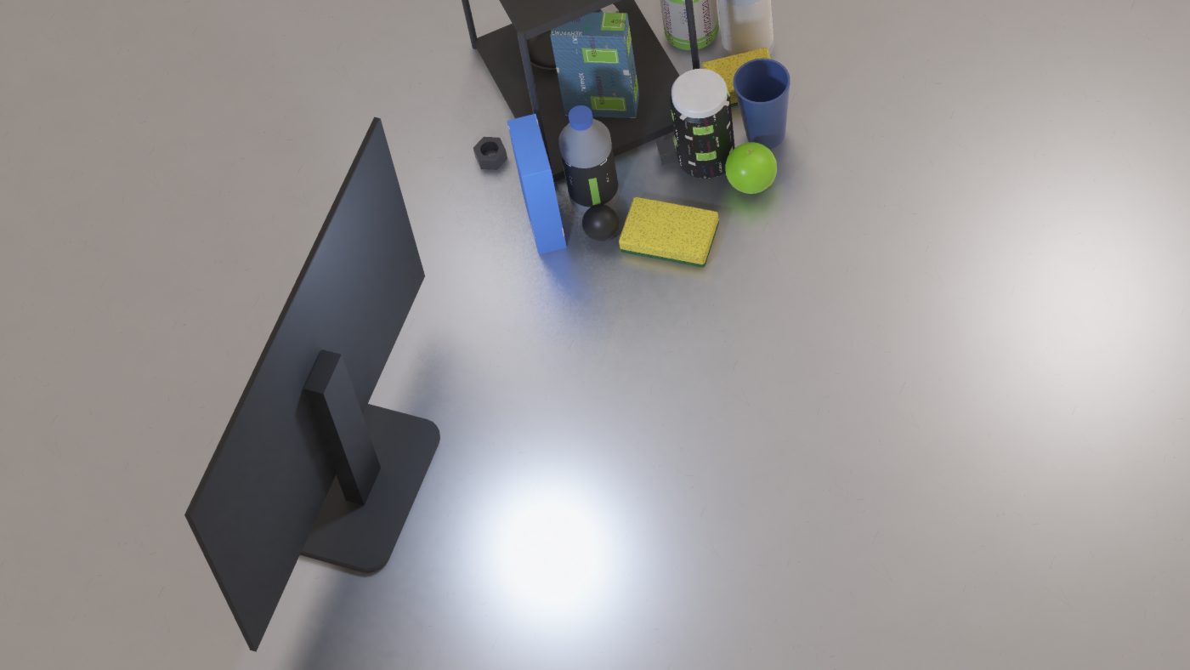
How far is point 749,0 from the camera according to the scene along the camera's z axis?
3.542 meters

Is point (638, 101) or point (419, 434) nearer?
point (419, 434)

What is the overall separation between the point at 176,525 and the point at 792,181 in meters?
0.907

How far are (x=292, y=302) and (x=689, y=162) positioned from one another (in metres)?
0.707

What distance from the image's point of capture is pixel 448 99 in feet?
12.070

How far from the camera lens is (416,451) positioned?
11.093 ft

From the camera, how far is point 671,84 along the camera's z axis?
3634mm

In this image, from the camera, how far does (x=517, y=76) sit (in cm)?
366.8

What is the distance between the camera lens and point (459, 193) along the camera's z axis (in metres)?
3.595

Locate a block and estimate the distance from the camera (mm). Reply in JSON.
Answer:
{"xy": [666, 151], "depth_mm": 3568}

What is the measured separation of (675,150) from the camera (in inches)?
140.46

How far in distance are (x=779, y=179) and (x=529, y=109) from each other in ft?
1.156

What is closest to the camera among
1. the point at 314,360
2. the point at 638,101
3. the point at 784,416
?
the point at 314,360

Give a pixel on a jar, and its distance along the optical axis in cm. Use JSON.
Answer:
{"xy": [702, 122], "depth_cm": 345.7}

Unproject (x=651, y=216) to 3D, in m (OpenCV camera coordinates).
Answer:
(0.073, -0.153, 3.515)

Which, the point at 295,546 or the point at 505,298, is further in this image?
the point at 505,298

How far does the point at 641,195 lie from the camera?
3.563m

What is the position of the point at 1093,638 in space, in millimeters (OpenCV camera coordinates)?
(579, 353, 3166)

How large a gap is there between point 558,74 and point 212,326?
55.4 centimetres
